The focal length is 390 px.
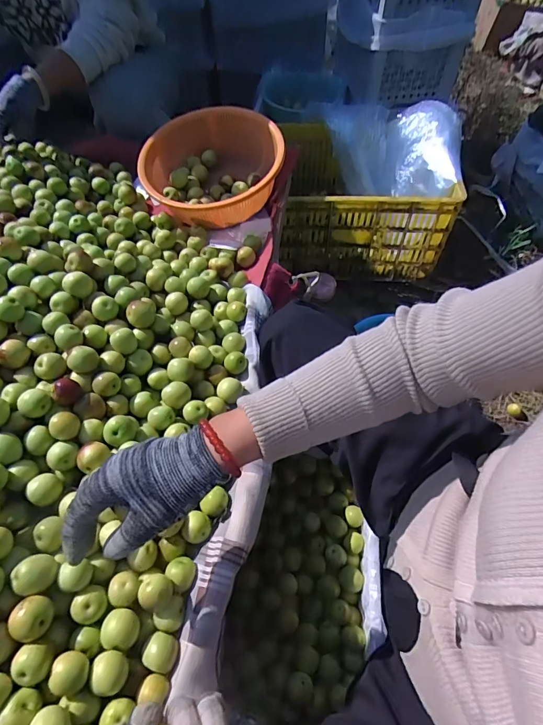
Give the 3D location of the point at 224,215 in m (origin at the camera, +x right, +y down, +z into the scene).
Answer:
(-0.088, -0.276, 0.739)

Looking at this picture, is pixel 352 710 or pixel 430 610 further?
pixel 352 710

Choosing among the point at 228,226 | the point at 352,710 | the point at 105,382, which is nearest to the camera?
the point at 352,710

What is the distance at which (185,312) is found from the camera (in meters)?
0.64

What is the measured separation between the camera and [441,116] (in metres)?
1.10

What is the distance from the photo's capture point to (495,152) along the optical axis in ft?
5.06

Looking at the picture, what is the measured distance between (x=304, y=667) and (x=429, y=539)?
0.33 meters

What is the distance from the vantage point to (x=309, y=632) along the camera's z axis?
1.803 ft

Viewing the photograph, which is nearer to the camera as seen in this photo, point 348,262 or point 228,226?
point 228,226

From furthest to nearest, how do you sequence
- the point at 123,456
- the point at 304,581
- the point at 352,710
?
the point at 304,581
the point at 352,710
the point at 123,456

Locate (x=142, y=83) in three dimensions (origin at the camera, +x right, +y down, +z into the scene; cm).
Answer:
(-33.3, -71.8, 101.3)

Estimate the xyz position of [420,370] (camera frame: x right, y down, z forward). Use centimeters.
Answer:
(12.5, 0.6, 32.9)

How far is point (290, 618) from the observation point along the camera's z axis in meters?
0.56

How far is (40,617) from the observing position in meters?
0.36

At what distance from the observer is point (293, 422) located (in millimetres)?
325

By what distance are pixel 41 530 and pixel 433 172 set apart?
1.14 m

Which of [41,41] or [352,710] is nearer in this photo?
[352,710]

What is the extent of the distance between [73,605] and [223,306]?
42.3cm

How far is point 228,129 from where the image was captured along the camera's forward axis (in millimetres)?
820

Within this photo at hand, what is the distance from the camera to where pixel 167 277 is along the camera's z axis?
0.65 meters

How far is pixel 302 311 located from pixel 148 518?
0.36 meters

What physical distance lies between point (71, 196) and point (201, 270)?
33.0 centimetres

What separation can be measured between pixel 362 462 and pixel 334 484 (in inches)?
7.68
